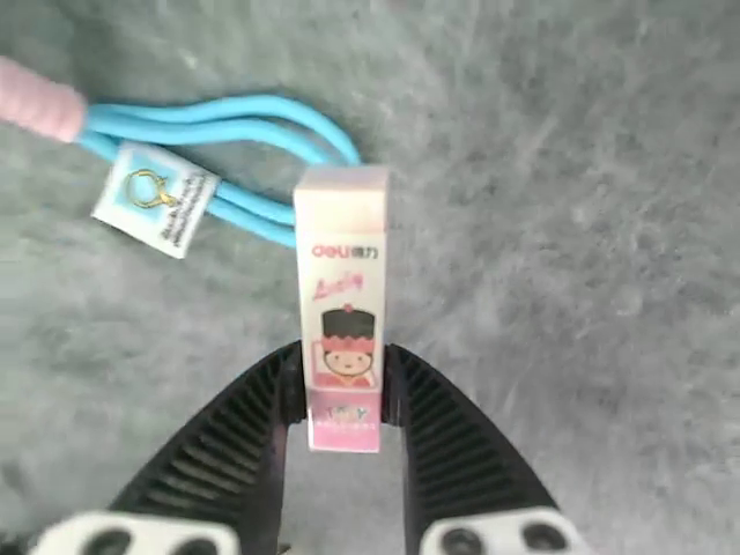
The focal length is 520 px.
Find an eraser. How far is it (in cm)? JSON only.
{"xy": [340, 202], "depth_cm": 9.8}
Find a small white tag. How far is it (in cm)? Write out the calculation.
Pixel: (155, 197)
Edge pixels: (109, 176), (200, 217)
Span in the image = √((200 - 109)² + (217 - 176)²) = 100 px
Physical span ≈ 3.0 cm
Depth = focal length · physical span / span in the image = 520 · 3.0 / 100 = 15.6 cm
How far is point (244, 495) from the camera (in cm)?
8.3
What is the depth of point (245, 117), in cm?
16.1
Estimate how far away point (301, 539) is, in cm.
24.7
